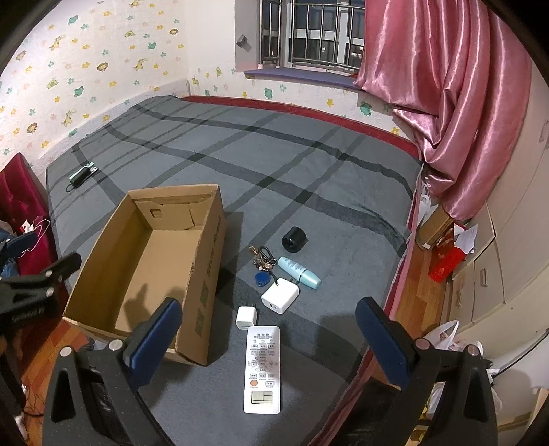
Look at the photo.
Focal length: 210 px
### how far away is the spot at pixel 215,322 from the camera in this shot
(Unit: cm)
Roughly 31.8 centimetres.

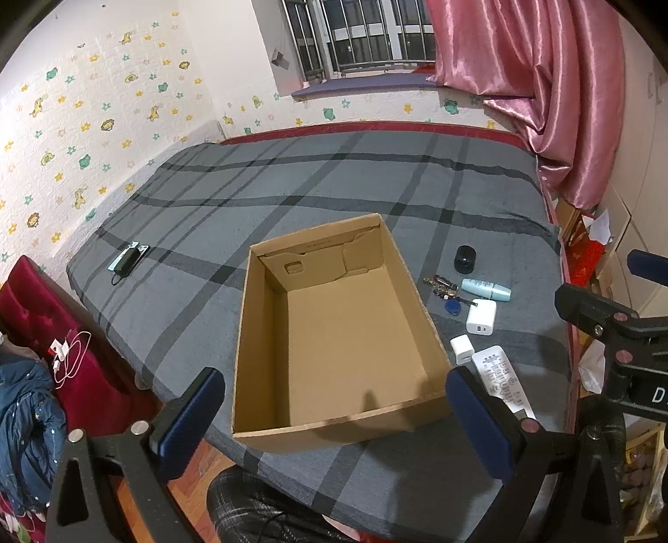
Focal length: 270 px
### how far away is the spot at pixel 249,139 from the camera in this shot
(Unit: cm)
Roughly 165.2 centimetres.

